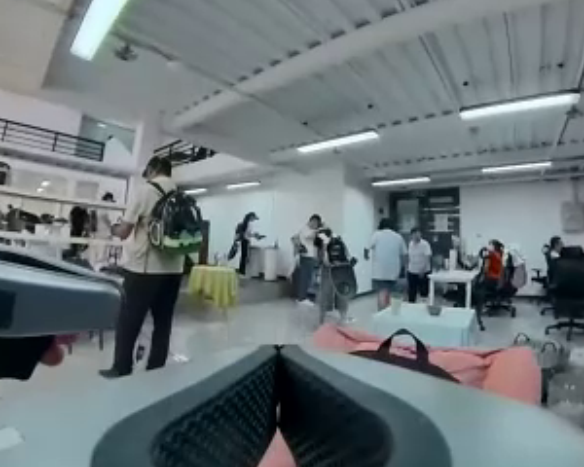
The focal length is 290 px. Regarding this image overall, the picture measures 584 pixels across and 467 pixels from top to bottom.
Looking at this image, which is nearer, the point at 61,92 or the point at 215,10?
the point at 215,10

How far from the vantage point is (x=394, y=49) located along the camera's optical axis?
7.636 ft

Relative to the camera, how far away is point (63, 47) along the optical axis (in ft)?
6.648

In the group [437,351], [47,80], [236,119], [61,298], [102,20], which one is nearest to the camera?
[61,298]

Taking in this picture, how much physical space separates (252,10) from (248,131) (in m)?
2.577

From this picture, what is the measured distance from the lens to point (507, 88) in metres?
2.685

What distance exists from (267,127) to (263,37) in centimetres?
203.2

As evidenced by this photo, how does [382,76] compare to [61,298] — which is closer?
[61,298]

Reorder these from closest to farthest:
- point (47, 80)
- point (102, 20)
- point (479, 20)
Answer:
point (102, 20), point (479, 20), point (47, 80)

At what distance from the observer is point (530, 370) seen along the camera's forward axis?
0.592 meters

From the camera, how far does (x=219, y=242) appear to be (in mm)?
5908

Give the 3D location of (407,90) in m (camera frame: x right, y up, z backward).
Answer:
(1.357, 1.626, -3.029)

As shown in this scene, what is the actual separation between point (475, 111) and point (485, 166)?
8.641ft

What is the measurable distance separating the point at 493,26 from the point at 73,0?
128.75 inches

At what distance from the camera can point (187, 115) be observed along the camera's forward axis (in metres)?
3.676

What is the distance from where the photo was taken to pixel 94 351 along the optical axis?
7.624ft

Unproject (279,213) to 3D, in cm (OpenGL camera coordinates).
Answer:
(-24.6, 39.8, -571.0)

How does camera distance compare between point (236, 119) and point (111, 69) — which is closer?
point (111, 69)

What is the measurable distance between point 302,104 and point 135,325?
3.100 meters

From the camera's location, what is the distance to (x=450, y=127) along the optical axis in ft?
12.657

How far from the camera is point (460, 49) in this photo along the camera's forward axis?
2.182 m

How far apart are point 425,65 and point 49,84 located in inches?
167.89

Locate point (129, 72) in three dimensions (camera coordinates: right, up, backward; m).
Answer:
(-1.793, 1.742, -2.666)
